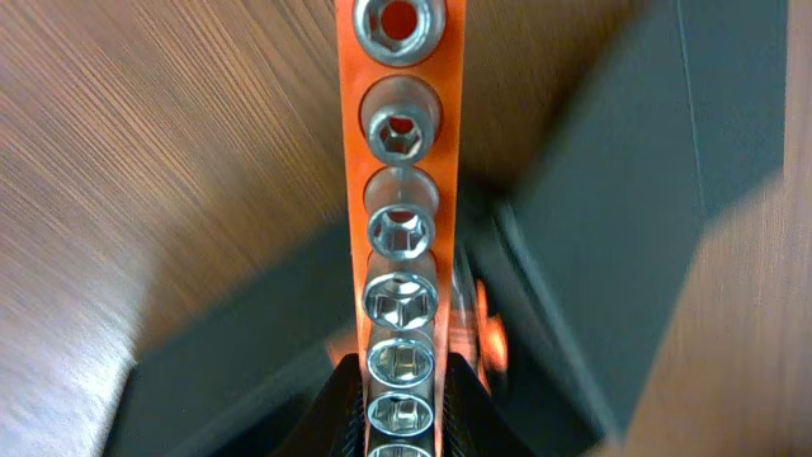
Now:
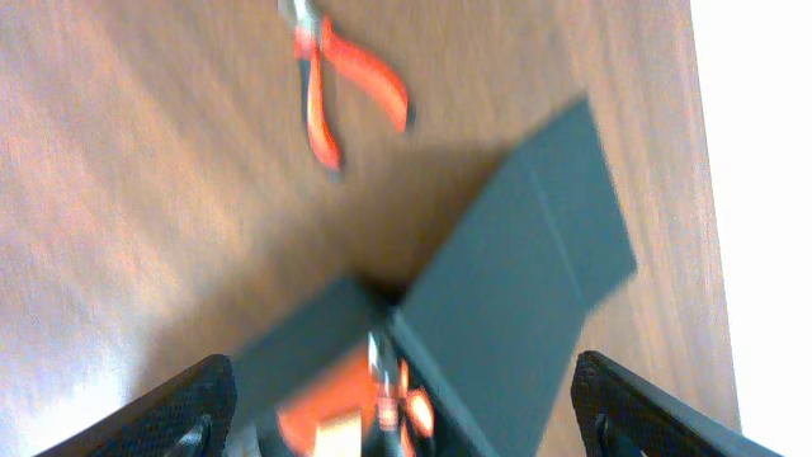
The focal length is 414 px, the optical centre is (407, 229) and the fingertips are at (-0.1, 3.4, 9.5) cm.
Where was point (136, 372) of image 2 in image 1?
[142, 296]
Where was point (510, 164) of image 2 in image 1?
[656, 6]
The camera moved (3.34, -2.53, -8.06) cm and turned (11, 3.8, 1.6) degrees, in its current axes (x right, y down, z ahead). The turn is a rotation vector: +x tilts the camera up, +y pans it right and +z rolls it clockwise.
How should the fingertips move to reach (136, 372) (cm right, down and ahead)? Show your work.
Same point in image 1: (142, 296)
Lens distortion: small
Corrected for the turn = (142, 296) rotated by (-11, -3.8, -1.6) degrees = (89, 396)
Disparity in x = 89 − 136 = -47 px
Pixels from centre = 89 − 407 = -318 px
Depth = (focal length × move right − pixels from centre × move ahead) / disparity = (414 × 3.34 − (-318) × (-8.06)) / (-47) = (1382.76 − 2563.08) / (-47) = -1180.32 / (-47) = 25.1 cm
Right of the camera ≈ -16.7 cm
Down from the camera ≈ 8.8 cm
From the fingertips = (right, down, depth) − fingertips = (-16.7, 8.8, 25.1) − (-0.1, 3.4, 9.5) = (-16.6, 5.4, 15.6) cm
Is that point where the fingertips would close? no
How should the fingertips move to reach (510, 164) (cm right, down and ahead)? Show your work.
Same point in image 1: (656, 6)
Lens distortion: small
Corrected for the turn = (656, 6) rotated by (-11, -3.8, -1.6) degrees = (598, 100)
Disparity in x = 598 − 510 = 88 px
Pixels from centre = 598 − 407 = 191 px
Depth = (focal length × move right − pixels from centre × move ahead) / disparity = (414 × 3.34 − 191 × (-8.06)) / 88 = (1382.76 − (-1539.46)) / 88 = 2922.22 / 88 = 33.2 cm
Right of the camera = (x − centre x) × depth / focal length = (510 − 407) × 33.2 / 414 = 8.3 cm
Down from the camera = (y − centre y) × depth / focal length = (164 − 229) × 33.2 / 414 = -5.2 cm
From the fingertips = (right, down, depth) − fingertips = (8.3, -5.2, 33.2) − (-0.1, 3.4, 9.5) = (8.4, -8.6, 23.7) cm
Is that point where the fingertips would close? no
